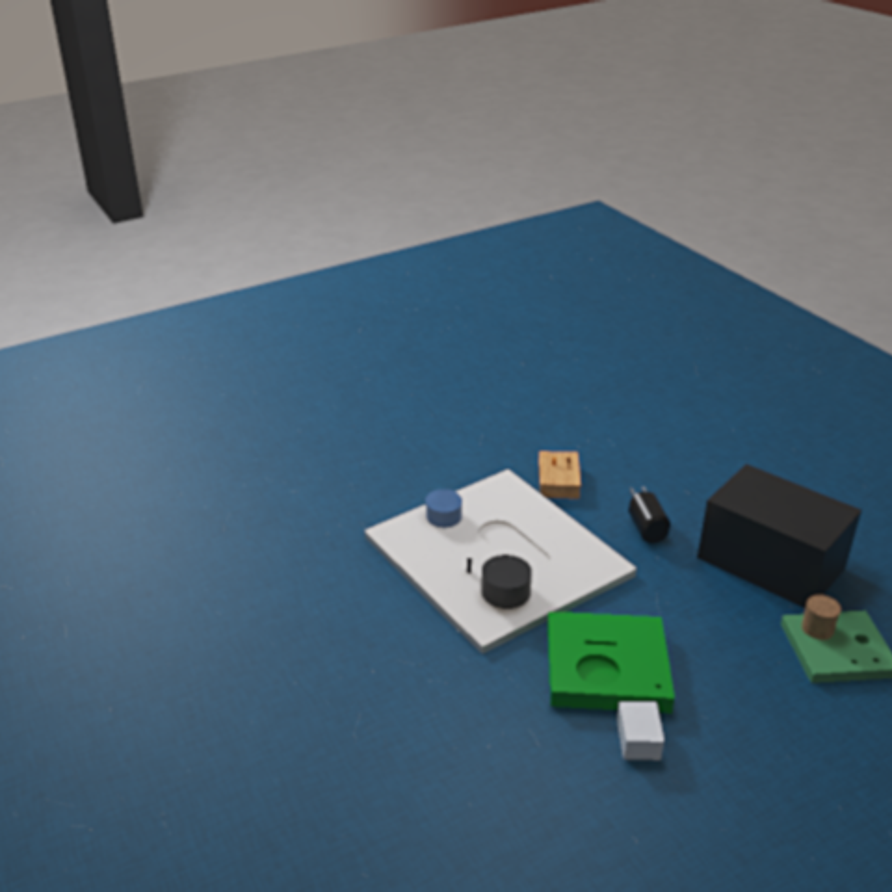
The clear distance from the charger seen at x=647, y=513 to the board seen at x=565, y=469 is 5.2 cm.
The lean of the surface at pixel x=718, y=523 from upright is 0°.
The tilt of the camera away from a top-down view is 55°.
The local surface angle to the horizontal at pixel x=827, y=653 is 0°.
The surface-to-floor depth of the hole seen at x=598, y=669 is 0.7 cm.
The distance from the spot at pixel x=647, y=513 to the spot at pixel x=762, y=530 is 11.7 cm.
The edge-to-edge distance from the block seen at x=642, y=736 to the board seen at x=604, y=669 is 1.0 cm.
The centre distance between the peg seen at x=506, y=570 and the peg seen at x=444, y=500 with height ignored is 12.9 cm.
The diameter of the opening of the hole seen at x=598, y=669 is 3.8 cm.
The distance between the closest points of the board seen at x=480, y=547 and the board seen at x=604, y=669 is 0.5 cm.
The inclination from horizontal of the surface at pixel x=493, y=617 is 1°.
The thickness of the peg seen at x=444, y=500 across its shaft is 3.9 cm.
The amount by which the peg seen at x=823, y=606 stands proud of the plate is 2.8 cm.
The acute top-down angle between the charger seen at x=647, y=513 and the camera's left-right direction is 79°.
